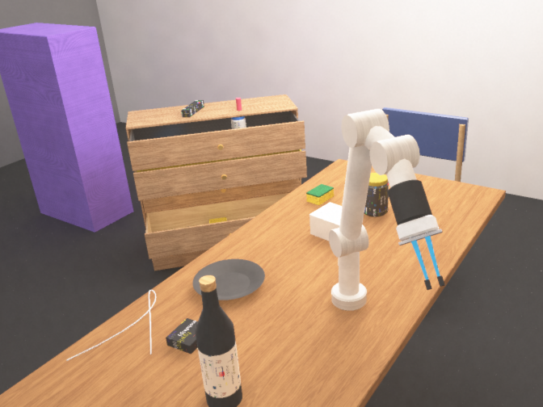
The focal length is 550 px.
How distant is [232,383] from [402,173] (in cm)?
54.2

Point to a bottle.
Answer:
[217,350]

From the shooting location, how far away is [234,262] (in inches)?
63.47

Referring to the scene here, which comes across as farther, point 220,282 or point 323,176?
point 323,176

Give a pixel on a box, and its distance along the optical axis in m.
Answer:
(183, 337), 1.319 m

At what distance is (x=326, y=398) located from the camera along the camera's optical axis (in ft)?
3.755

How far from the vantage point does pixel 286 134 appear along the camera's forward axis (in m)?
2.764

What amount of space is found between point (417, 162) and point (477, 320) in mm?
1659

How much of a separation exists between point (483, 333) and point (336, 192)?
3.340 ft

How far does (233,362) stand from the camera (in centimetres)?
109.7

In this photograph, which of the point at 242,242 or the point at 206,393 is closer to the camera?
the point at 206,393

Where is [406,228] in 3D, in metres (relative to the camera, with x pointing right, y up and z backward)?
(0.260, -0.047, -1.049)

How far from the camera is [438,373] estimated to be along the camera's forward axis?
2222 millimetres

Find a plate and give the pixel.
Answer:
(232,278)

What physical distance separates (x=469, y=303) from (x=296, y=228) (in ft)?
4.121

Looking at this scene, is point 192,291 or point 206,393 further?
point 192,291

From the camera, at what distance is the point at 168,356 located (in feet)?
4.264

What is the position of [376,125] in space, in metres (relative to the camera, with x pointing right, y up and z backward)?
(0.215, 0.160, -1.118)

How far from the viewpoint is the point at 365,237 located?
1329 millimetres

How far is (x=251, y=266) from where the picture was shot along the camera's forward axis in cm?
158.8
